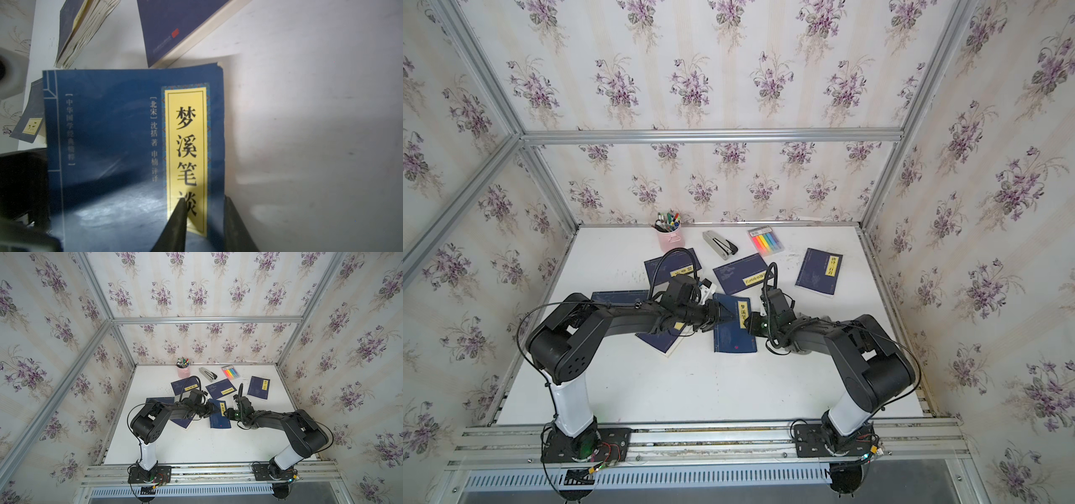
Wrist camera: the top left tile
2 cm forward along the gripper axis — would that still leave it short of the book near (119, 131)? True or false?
True
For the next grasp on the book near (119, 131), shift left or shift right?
left
